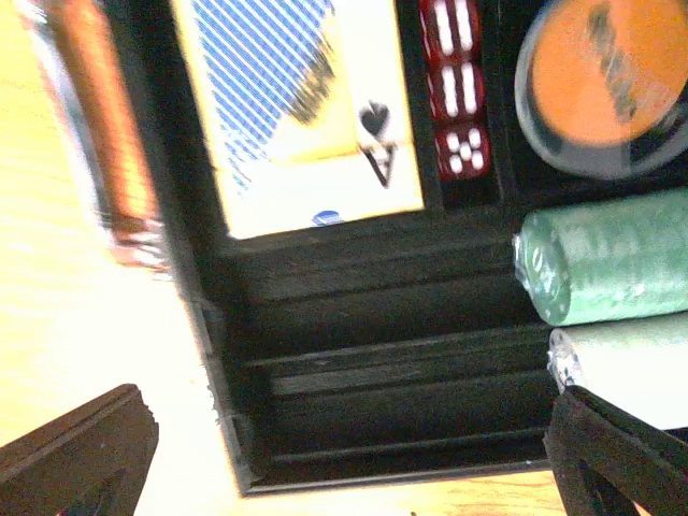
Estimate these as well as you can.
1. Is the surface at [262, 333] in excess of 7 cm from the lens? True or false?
True
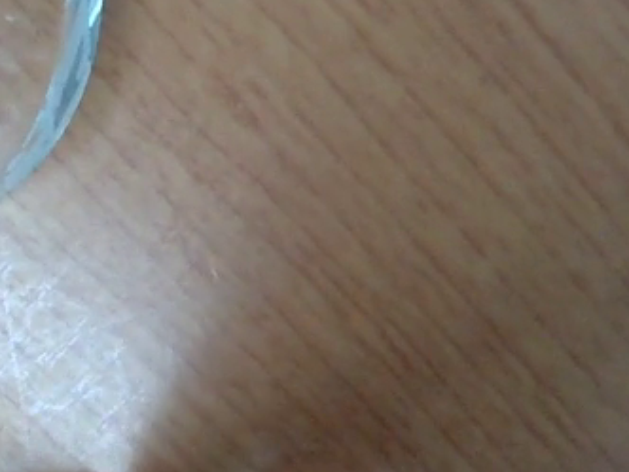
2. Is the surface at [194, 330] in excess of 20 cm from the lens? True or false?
False
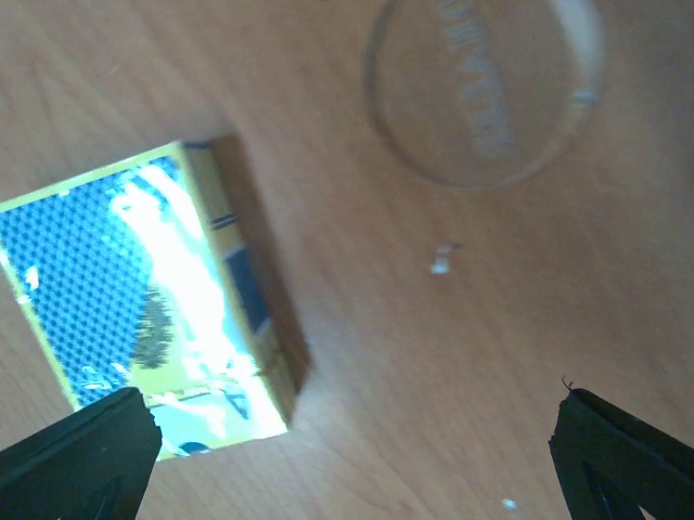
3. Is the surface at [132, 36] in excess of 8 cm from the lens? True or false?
True
